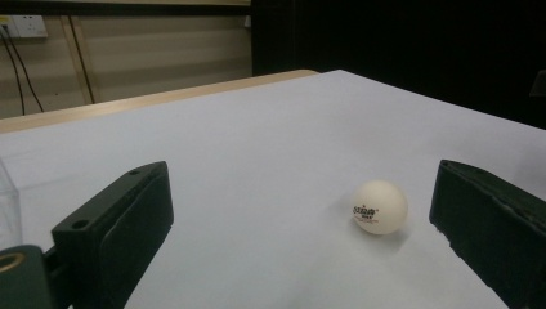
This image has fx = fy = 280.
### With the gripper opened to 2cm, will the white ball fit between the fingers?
no

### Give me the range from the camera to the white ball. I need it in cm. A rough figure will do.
19

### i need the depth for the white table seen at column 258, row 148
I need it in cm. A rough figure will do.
31

